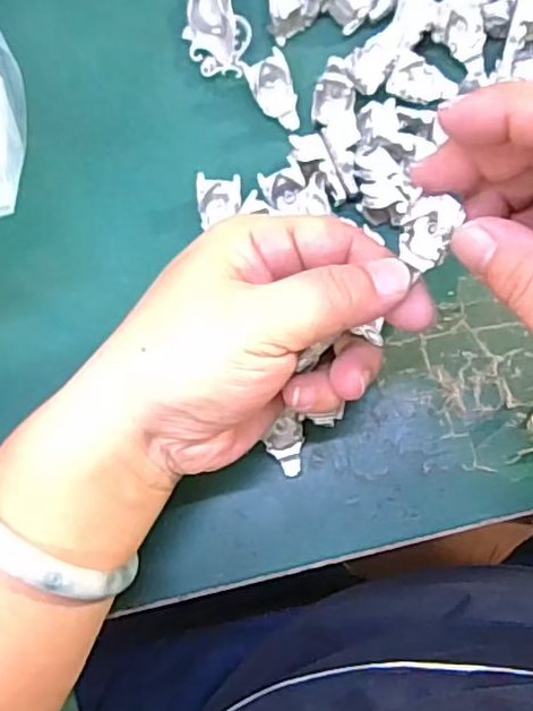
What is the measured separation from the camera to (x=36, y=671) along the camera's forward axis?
22.9 centimetres

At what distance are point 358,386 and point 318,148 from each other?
0.381ft

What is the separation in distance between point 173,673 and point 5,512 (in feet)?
0.71

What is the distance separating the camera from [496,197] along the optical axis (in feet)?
0.71

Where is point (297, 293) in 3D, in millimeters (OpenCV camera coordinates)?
(10, -18, 208)

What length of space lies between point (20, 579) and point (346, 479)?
0.13 meters

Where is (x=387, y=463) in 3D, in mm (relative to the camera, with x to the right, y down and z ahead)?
(50, 44, 276)

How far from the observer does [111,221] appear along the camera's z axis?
12.34 inches

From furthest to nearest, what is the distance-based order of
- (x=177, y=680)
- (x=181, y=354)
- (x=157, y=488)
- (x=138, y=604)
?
1. (x=177, y=680)
2. (x=138, y=604)
3. (x=157, y=488)
4. (x=181, y=354)

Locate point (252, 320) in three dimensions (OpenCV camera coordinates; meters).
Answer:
(-0.004, -0.010, 0.203)

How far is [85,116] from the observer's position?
0.32 meters

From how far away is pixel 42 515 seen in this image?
8.48 inches

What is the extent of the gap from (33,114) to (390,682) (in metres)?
0.28

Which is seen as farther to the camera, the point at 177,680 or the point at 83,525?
the point at 177,680

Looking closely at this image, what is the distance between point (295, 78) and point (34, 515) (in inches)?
8.48

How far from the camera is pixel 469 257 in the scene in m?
0.20

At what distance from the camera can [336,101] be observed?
0.31 meters

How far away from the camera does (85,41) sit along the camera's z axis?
0.33m

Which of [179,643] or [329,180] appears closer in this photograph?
[329,180]

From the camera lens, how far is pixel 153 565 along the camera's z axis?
10.88 inches

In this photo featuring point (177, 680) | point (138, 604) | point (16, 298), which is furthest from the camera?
point (177, 680)

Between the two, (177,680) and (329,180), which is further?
(177,680)
